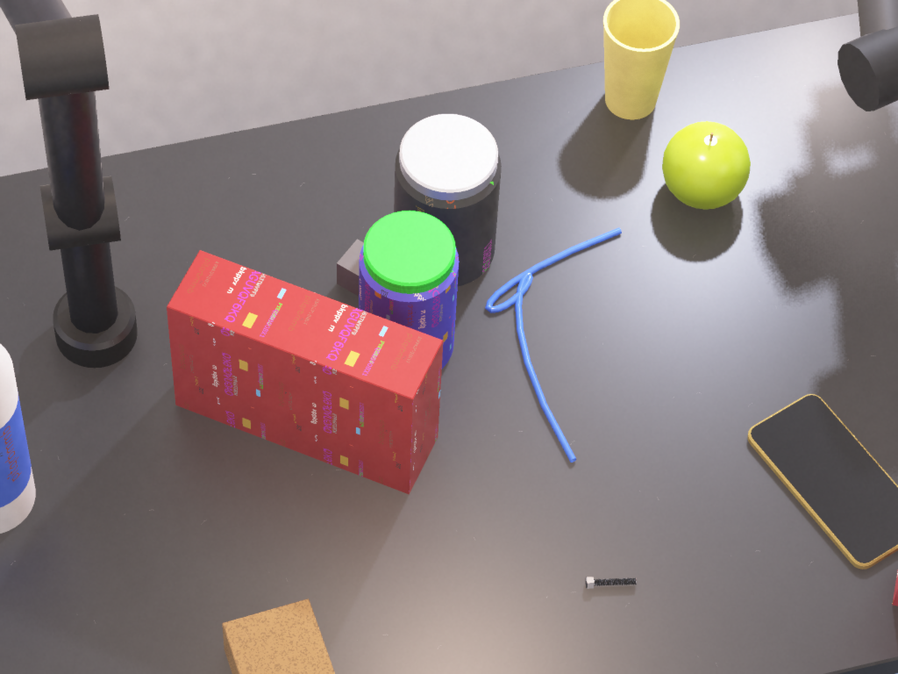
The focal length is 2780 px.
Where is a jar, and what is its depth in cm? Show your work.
Position in the image: (452, 184)
Opposite edges: (395, 195), (498, 203)
Apparent size = √((498 - 395)² + (203 - 195)²) = 103 px
Physical size ≈ 8.8 cm
Distance from the camera = focal length · physical size / apparent size = 2780 · 8.8 / 103 = 237.5 cm
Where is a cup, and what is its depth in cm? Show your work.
Position in the image: (637, 53)
Opposite edges: (604, 59), (668, 59)
Apparent size = 668 - 604 = 64 px
Physical size ≈ 5.7 cm
Distance from the camera = focal length · physical size / apparent size = 2780 · 5.7 / 64 = 247.6 cm
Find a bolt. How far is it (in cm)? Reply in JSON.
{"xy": [609, 582], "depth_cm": 226.3}
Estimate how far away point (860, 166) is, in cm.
251.4
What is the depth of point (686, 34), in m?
3.086
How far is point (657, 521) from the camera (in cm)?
230.4
